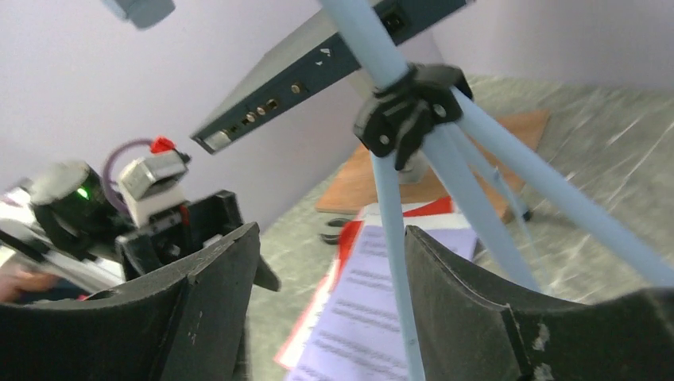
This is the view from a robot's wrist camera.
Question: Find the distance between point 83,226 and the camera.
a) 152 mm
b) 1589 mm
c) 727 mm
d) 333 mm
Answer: d) 333 mm

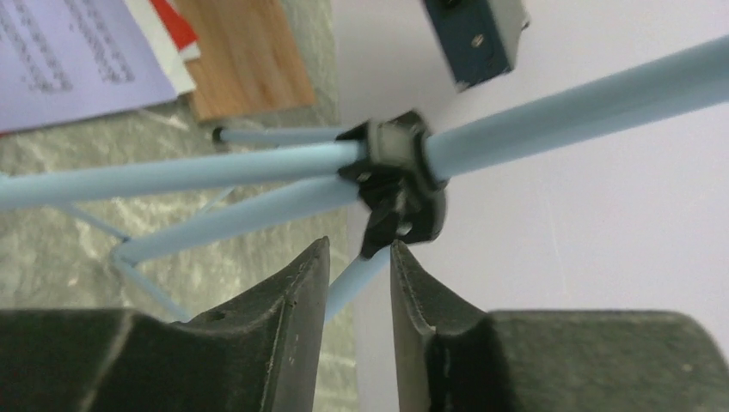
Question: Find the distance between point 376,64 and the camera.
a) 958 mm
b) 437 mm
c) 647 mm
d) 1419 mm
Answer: c) 647 mm

